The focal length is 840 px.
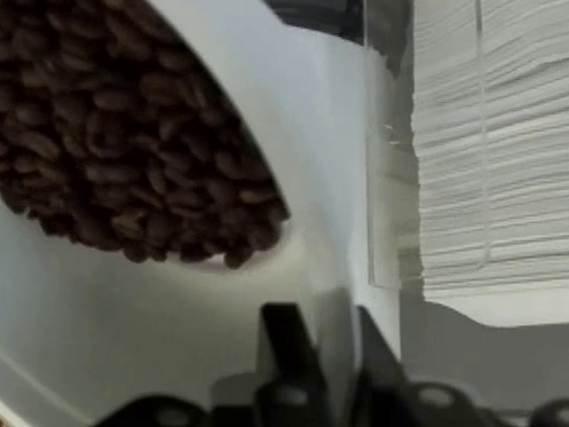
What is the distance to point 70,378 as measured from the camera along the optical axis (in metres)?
0.220

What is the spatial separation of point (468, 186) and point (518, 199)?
21 millimetres

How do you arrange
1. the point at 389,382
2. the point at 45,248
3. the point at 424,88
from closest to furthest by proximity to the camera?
1. the point at 389,382
2. the point at 45,248
3. the point at 424,88

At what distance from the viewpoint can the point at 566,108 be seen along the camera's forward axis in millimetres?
305

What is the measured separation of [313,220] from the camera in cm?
13.9

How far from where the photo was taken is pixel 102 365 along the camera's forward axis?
0.222 m

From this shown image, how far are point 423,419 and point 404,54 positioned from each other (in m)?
0.271

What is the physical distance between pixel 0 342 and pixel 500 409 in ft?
0.995

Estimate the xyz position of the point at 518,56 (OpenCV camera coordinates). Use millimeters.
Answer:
(82, -56, 322)

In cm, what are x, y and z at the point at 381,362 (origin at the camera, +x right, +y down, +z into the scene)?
(1.6, 2.5, 14.5)

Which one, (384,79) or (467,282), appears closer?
(467,282)

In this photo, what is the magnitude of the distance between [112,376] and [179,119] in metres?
0.076

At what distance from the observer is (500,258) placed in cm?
31.3

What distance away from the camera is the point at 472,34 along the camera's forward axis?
1.106 feet

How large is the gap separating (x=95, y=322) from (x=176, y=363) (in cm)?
2.6

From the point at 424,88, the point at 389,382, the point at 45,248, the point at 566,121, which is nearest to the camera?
the point at 389,382

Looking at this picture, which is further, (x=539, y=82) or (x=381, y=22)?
(x=381, y=22)

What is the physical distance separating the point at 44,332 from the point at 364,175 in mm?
177

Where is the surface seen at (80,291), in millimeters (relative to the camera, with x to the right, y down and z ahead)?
(-57, 22, 228)

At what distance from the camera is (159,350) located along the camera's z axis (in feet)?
0.726

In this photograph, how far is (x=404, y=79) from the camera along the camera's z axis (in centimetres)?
37.2

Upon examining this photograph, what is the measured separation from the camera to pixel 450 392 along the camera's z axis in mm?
134

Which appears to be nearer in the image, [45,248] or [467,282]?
[45,248]
